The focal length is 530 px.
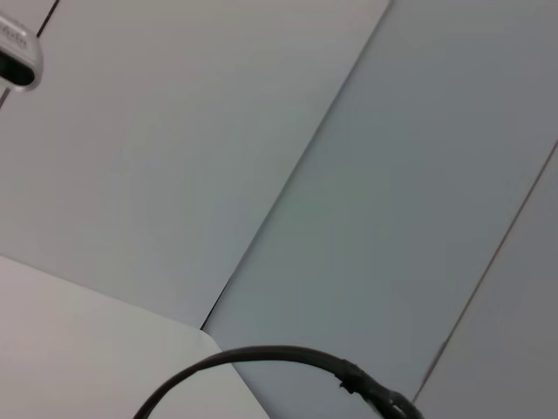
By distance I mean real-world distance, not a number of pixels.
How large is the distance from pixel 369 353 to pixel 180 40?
46.1 cm

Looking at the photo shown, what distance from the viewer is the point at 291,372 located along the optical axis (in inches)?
26.55

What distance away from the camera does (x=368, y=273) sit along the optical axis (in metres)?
0.64

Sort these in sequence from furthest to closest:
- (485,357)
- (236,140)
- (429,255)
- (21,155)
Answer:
1. (236,140)
2. (21,155)
3. (429,255)
4. (485,357)

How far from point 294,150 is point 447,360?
0.41 metres

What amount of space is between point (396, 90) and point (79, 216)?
1.522 feet

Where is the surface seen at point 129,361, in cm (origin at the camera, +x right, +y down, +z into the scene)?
(-17.3, 16.8, 59.2)

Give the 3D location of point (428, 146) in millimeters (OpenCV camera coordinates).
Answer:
(176, -79, 651)

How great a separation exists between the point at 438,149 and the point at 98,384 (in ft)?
1.49

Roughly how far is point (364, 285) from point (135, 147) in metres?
0.36

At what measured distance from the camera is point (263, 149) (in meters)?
0.80

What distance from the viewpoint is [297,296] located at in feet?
2.37

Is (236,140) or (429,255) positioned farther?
(236,140)

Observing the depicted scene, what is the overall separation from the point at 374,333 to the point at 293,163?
1.057 feet

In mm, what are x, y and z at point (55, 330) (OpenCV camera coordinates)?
(-244, 128, 568)

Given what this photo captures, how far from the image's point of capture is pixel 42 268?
0.72m

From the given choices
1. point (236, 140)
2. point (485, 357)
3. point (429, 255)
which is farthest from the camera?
point (236, 140)

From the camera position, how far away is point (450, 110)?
647 mm

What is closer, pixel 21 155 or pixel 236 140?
pixel 21 155

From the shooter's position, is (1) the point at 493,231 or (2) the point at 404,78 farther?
(2) the point at 404,78

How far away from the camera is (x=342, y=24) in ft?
2.59

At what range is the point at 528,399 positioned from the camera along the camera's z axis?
1.495 feet

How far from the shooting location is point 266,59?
75.7cm
